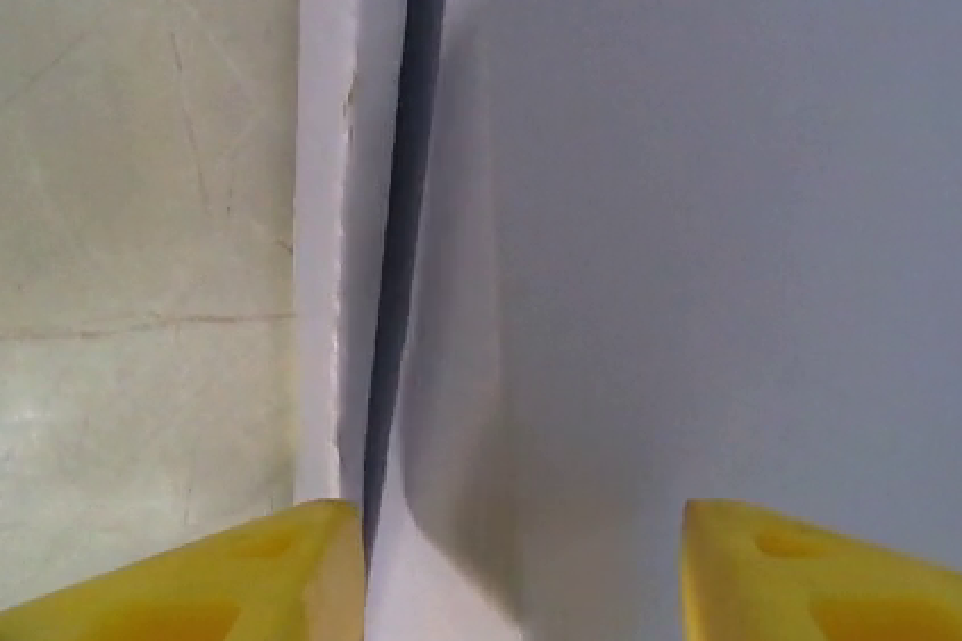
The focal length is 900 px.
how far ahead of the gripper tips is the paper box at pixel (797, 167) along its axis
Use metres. 0.045 m
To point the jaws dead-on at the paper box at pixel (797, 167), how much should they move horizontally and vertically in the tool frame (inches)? 1.5 in right, 0.9 in up
